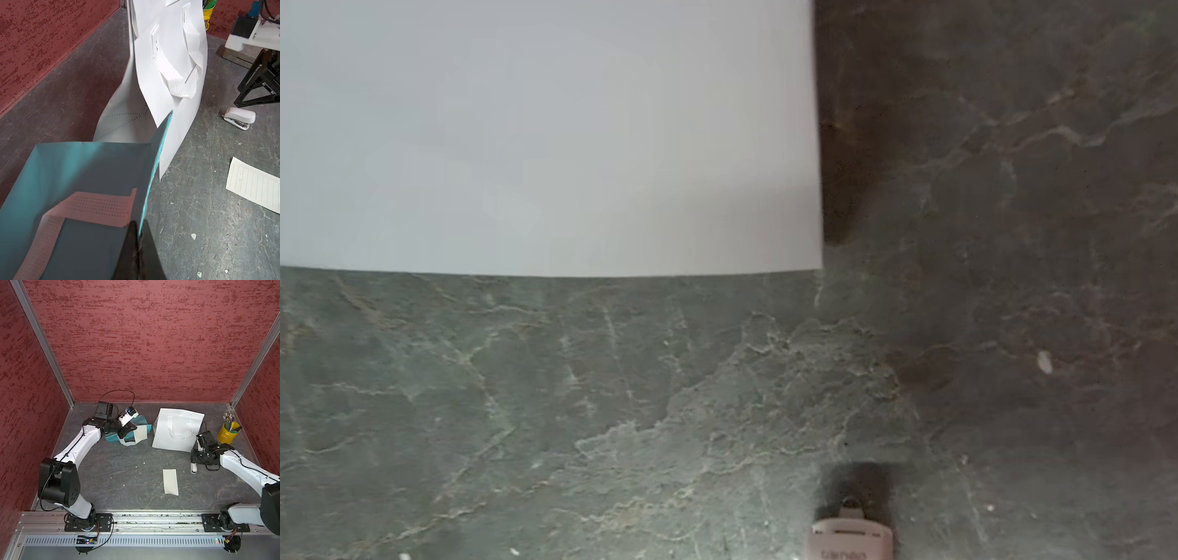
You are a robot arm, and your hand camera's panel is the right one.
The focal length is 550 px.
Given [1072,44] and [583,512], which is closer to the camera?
[1072,44]

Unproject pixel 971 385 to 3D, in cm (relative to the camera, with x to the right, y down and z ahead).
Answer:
(6.6, 2.7, 13.8)

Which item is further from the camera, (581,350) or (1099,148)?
(581,350)

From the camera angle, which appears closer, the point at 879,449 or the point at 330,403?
the point at 879,449

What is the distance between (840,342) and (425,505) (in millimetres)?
142

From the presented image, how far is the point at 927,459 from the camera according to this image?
5.53 inches

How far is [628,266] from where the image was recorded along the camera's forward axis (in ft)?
0.55

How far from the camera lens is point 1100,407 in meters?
0.13

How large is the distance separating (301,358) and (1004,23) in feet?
0.76

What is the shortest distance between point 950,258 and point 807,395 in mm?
53

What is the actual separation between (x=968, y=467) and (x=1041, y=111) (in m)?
0.09

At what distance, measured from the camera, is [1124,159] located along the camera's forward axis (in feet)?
0.42

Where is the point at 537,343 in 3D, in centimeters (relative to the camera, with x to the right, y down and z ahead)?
(-5.5, 1.9, 17.6)

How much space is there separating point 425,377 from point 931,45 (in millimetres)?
175

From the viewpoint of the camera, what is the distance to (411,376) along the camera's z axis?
0.19 metres

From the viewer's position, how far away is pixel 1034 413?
132 mm

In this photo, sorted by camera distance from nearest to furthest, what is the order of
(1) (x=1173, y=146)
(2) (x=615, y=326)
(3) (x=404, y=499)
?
(1) (x=1173, y=146), (2) (x=615, y=326), (3) (x=404, y=499)

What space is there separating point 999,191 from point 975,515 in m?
0.08

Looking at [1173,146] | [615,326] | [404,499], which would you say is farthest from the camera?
[404,499]

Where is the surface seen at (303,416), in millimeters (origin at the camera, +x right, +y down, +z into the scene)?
(-134, 43, 201)

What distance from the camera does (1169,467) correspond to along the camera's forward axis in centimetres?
12.1

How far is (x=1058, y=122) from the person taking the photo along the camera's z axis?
5.26 inches

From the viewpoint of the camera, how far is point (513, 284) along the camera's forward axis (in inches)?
7.03
